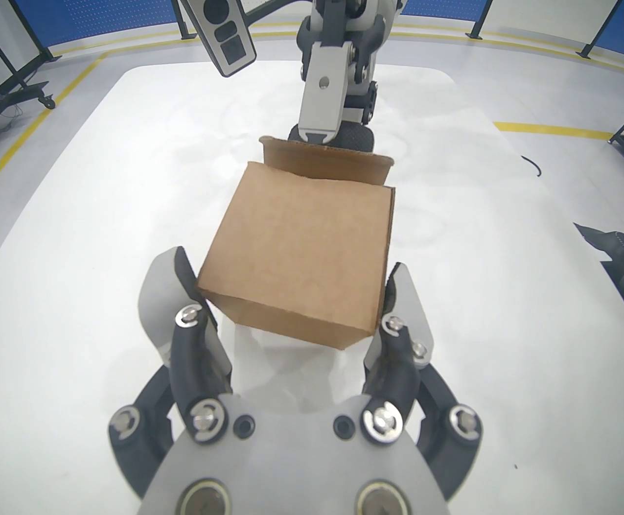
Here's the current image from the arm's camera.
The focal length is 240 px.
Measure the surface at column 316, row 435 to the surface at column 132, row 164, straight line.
32.3 cm
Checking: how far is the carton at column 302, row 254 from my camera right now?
10.4 cm
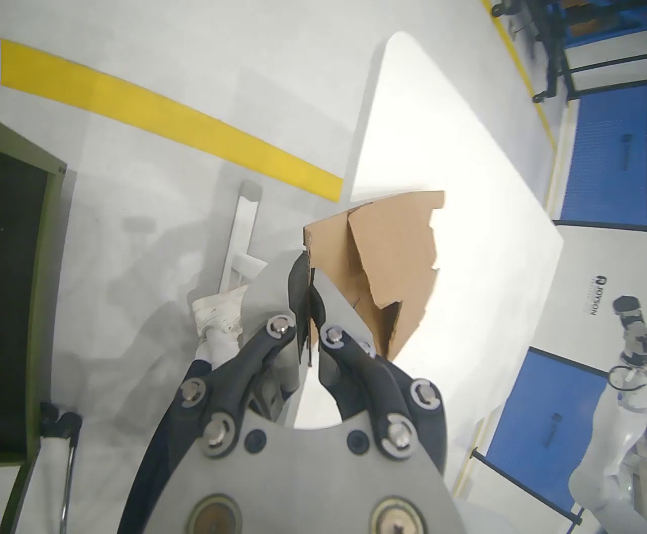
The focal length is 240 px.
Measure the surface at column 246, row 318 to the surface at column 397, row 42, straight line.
26.3 cm
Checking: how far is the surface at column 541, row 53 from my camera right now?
190.8 cm
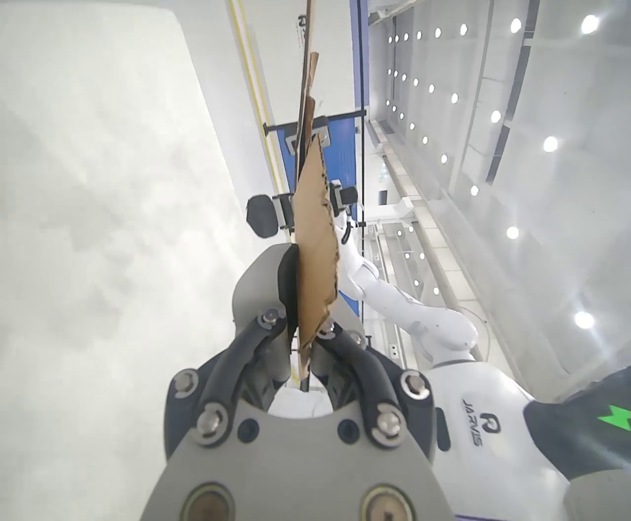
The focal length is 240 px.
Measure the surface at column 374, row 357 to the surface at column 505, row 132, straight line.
542.5 cm
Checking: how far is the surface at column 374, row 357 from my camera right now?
7.9 cm
